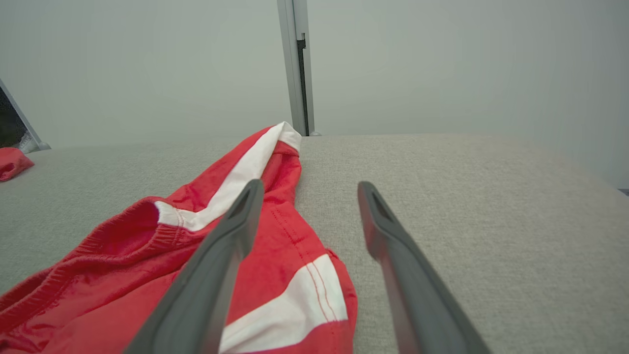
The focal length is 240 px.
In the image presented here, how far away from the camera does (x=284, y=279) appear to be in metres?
0.162

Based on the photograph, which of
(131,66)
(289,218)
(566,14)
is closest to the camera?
(289,218)

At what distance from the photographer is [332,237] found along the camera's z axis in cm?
20.8

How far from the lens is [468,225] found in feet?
0.695

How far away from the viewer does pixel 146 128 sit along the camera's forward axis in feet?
2.483

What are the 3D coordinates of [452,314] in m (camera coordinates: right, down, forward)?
(0.033, 0.034, 0.057)

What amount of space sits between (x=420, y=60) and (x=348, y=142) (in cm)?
35.3

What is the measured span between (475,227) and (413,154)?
0.141m

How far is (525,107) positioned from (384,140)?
48.8cm

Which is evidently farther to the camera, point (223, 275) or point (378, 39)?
point (378, 39)

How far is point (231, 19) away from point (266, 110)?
0.230m

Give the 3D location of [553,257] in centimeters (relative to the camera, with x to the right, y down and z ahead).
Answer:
(18.7, 6.6, 17.9)

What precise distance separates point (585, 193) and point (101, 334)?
0.428 m

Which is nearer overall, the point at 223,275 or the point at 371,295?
the point at 223,275

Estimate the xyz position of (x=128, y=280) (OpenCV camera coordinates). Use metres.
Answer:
(-0.131, 0.075, 0.165)

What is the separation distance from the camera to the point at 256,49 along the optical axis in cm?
59.9

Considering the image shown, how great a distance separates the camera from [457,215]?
0.224 metres

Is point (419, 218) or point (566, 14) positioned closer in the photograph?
point (419, 218)

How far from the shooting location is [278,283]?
0.162 metres

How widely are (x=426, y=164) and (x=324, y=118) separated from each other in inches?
16.40

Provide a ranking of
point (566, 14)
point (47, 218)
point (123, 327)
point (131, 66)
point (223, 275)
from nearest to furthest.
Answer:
1. point (223, 275)
2. point (123, 327)
3. point (47, 218)
4. point (566, 14)
5. point (131, 66)

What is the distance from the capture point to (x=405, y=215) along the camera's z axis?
0.744 ft

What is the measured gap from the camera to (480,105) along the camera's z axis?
0.606 meters
